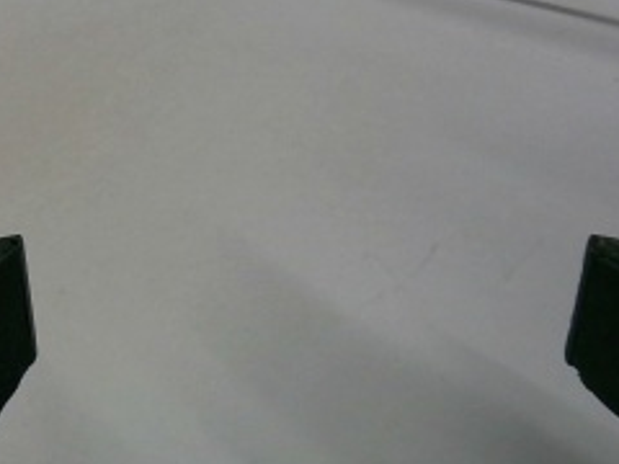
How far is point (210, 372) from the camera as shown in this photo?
0.463 feet

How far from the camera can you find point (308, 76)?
0.659ft

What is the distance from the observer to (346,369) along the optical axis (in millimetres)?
137

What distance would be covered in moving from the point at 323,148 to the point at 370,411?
0.08m

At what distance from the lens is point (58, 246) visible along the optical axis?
0.17 metres

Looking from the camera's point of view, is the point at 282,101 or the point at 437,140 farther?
the point at 282,101

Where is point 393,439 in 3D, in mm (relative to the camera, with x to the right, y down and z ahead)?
(18, 45, 126)

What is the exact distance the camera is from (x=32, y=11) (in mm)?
266

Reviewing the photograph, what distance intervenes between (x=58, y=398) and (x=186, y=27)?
16.0 cm

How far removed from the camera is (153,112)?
204 millimetres

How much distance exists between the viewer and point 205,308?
15.2 centimetres

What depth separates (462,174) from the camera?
0.17 meters

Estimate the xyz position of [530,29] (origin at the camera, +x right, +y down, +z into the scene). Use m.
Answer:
(0.073, -0.068, 0.195)

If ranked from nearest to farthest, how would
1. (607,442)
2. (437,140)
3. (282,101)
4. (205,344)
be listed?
1. (607,442)
2. (205,344)
3. (437,140)
4. (282,101)

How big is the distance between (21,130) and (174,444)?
14.7 cm

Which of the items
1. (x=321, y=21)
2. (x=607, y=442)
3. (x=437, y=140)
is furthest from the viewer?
(x=321, y=21)

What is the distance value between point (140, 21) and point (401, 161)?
145 millimetres

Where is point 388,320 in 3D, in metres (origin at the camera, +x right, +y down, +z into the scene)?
(0.019, 0.022, 0.142)

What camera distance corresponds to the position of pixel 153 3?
0.816ft

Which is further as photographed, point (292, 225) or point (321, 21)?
point (321, 21)

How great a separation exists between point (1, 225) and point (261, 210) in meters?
0.09

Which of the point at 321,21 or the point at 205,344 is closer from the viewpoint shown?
the point at 205,344

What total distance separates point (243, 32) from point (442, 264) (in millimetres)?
130
